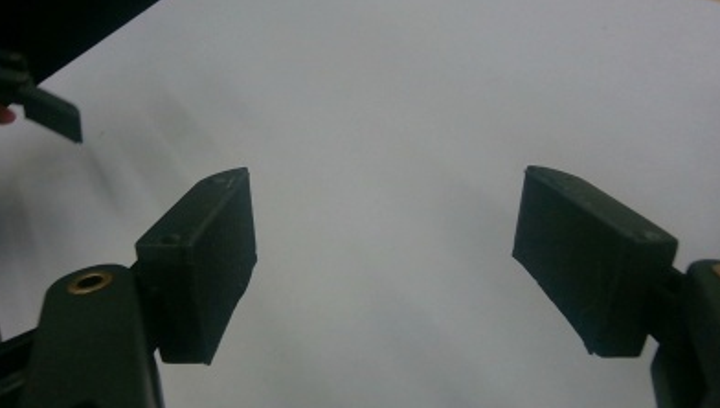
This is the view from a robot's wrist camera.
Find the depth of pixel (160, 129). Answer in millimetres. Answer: Looks like 345 millimetres.
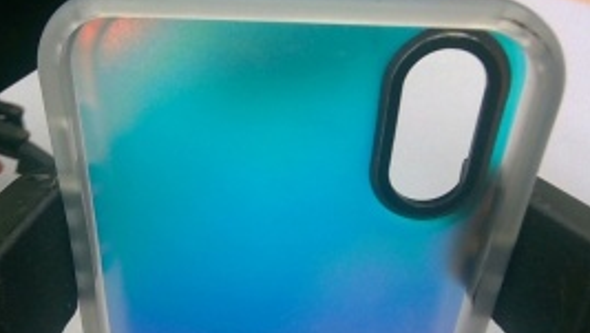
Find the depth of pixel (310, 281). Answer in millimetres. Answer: Looks like 85 millimetres.
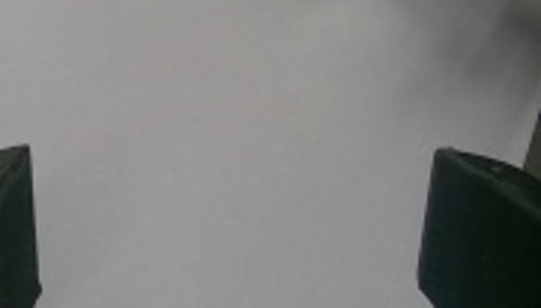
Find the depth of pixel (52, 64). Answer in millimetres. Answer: Looks like 214 millimetres.
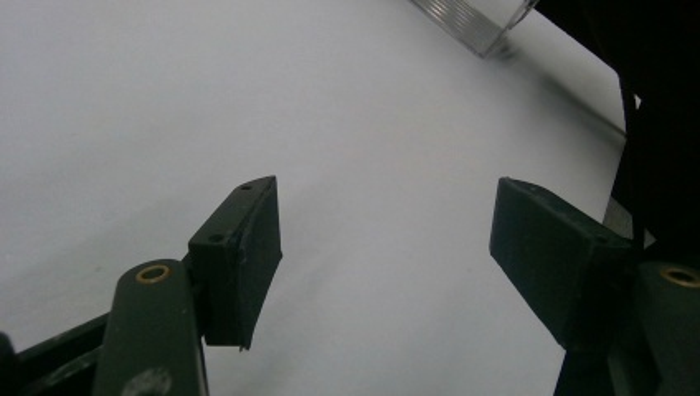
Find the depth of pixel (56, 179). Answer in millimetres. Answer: Looks like 148 millimetres.
